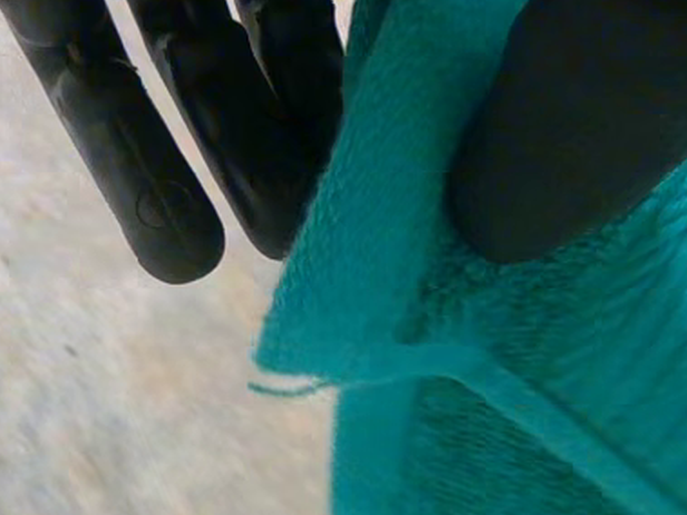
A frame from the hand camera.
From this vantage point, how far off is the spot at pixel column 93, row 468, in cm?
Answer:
58.5 centimetres
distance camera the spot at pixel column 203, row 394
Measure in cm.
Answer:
59.1 centimetres
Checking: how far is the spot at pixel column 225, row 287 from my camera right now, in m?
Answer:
0.602 metres
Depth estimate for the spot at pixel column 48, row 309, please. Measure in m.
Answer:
0.602 metres
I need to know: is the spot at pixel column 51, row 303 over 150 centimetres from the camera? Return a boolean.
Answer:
false
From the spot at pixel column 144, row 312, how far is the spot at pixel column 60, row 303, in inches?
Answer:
2.8 inches
